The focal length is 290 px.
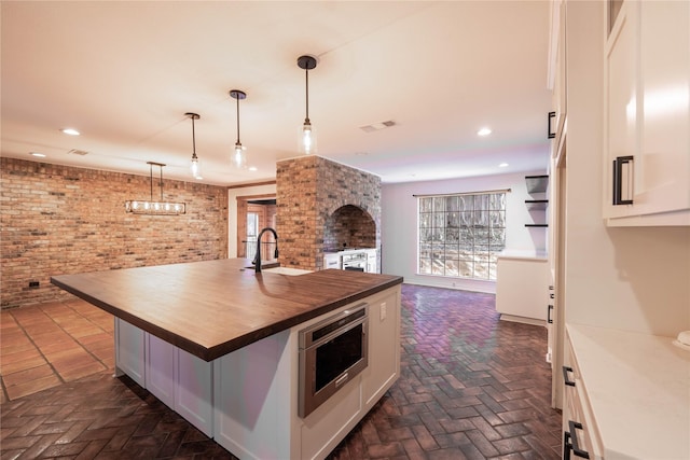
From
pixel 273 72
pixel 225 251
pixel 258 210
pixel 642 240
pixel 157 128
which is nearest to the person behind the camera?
pixel 642 240

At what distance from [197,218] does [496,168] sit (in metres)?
6.84

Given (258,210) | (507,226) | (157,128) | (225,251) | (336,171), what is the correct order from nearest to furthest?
(157,128), (336,171), (507,226), (225,251), (258,210)

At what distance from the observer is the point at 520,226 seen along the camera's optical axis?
573 cm

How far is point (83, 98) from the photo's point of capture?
2508 mm

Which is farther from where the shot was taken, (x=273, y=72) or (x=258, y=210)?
(x=258, y=210)

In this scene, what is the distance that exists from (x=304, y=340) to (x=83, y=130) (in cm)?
389

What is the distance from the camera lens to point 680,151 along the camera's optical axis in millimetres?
640

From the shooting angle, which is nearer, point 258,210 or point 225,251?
point 225,251

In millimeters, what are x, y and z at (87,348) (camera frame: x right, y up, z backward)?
(-2897, -1336, -3240)

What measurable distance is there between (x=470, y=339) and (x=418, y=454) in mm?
2057

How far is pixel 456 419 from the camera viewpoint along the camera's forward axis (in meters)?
2.07

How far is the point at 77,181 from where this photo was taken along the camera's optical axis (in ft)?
17.6

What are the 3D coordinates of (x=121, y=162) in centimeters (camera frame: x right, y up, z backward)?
(-389, 118, -500)

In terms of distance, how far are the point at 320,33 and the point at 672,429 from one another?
6.89 feet

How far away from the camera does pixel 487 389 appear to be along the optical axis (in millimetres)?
2439

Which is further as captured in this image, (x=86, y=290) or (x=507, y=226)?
(x=507, y=226)

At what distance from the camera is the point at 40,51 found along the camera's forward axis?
5.98 feet

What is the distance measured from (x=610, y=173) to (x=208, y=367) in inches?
88.5

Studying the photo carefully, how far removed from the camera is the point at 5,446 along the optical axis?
1799 mm

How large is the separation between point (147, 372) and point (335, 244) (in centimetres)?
430

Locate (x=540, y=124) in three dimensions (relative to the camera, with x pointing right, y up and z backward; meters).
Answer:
(2.13, 1.15, -3.12)

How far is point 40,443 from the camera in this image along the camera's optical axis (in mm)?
1827
